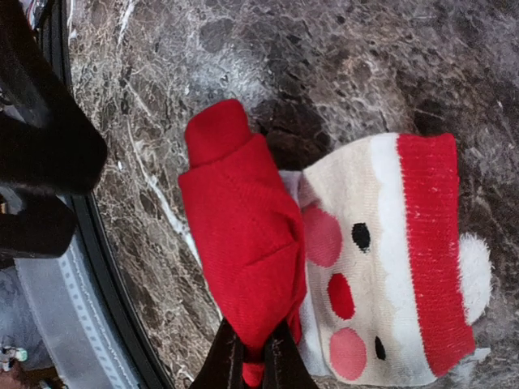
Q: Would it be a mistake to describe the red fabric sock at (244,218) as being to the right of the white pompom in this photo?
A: yes
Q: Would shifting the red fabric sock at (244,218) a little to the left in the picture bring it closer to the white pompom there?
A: no
